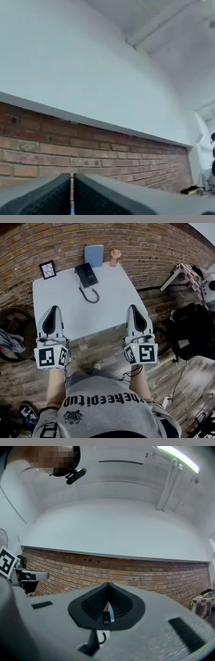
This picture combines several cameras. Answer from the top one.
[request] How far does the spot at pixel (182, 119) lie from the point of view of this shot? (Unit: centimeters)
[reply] That's 254.8 cm.
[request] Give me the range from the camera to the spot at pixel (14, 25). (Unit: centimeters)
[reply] I'd say 60.5 cm.
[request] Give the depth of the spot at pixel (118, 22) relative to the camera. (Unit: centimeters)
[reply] About 201.0 cm.
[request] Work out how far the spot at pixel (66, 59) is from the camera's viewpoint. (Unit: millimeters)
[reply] Approximately 816 mm.
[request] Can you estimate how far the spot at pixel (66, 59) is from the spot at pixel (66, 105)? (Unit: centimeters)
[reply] Estimated: 32.5 cm.
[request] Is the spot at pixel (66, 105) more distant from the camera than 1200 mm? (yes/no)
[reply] No.
